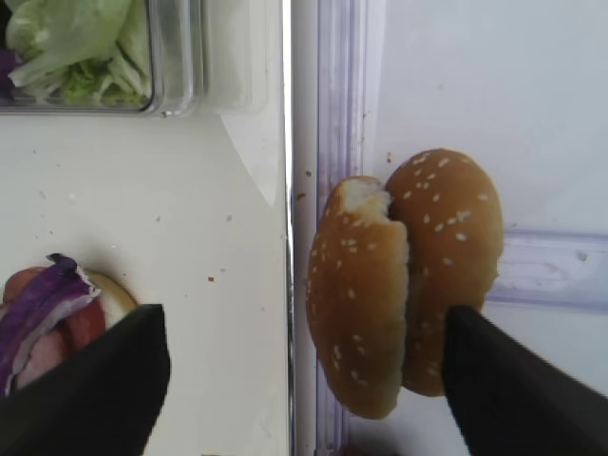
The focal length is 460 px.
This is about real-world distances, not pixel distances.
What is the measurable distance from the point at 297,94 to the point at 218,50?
1.63 inches

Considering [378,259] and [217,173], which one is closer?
[378,259]

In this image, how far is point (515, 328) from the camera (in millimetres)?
210

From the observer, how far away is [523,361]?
0.290ft

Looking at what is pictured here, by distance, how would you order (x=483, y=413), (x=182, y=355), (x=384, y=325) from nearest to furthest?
(x=483, y=413) → (x=384, y=325) → (x=182, y=355)

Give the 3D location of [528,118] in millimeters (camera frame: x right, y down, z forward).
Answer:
(90, -39, 190)

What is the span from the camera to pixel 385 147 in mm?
206

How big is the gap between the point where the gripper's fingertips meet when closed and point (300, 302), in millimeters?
110

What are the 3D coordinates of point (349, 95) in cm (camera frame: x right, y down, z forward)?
(1.9, -5.2, 20.4)

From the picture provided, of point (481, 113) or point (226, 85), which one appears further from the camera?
point (226, 85)

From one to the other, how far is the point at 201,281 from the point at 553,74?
184 millimetres

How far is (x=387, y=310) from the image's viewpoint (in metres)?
0.125

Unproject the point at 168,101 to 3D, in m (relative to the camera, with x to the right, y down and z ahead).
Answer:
(-0.050, -0.041, 0.170)

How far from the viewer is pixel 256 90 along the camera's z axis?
0.211 meters

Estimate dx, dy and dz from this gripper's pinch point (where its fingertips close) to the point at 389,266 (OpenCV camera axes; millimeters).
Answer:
(23, -18, 8)

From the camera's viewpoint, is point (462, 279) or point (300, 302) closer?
point (462, 279)

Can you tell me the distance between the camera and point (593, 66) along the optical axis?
0.181m

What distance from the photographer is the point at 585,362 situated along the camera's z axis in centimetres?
20.6

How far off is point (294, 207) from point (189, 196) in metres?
0.053

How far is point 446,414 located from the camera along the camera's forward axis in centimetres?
22.7

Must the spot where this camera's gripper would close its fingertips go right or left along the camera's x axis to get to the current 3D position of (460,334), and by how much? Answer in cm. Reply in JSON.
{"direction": "right", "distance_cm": 3.5}

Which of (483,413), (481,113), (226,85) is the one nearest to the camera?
(483,413)

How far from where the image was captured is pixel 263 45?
20.6cm

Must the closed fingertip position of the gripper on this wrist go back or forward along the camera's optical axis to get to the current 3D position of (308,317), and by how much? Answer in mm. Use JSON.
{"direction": "forward", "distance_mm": 39}

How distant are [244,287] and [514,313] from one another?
12.7 cm

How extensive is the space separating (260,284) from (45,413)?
162 millimetres
